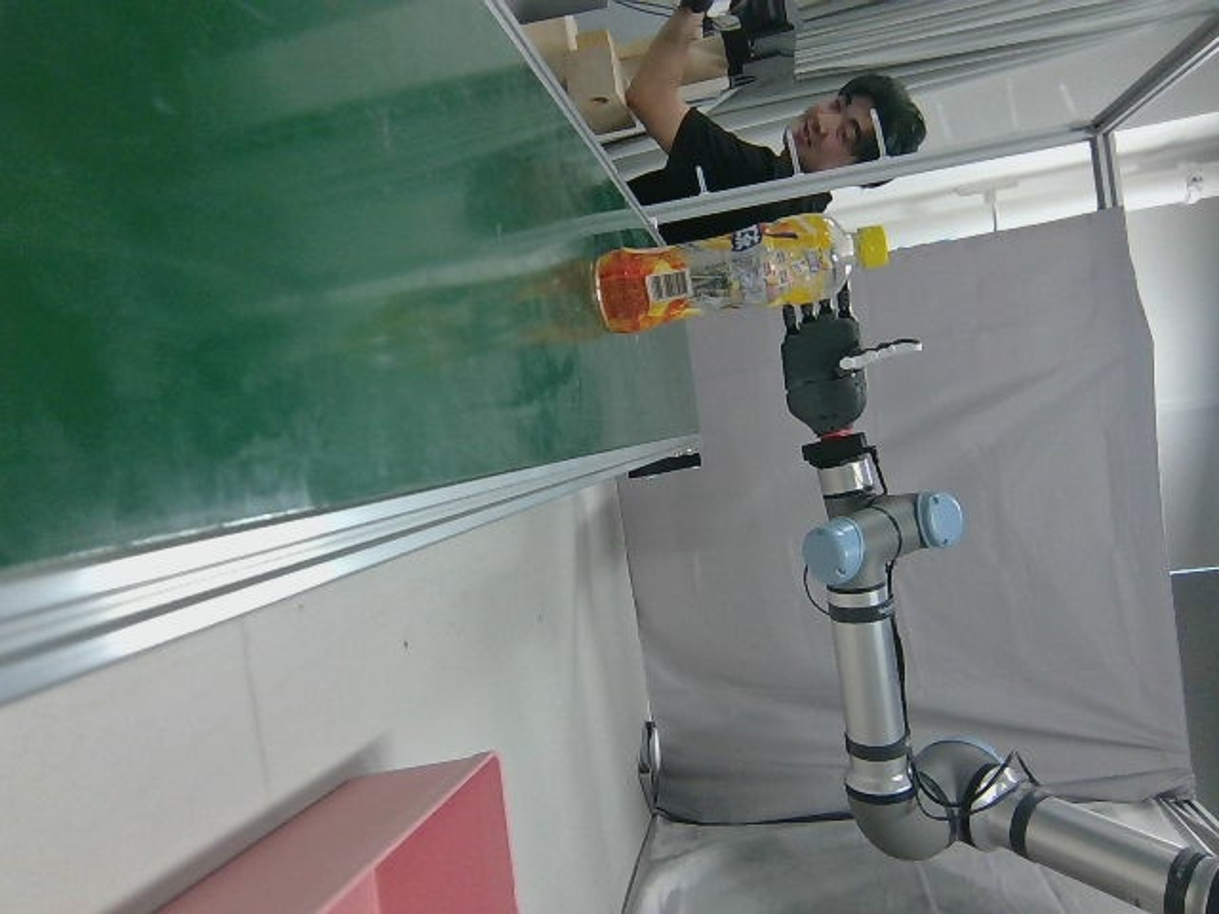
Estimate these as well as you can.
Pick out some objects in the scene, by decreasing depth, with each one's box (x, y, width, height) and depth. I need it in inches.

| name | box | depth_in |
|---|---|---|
| grey curtain | [619, 209, 573, 614] | 59.3 |
| plastic bottle | [596, 213, 292, 120] | 26.6 |
| pink box | [162, 752, 356, 162] | 24.0 |

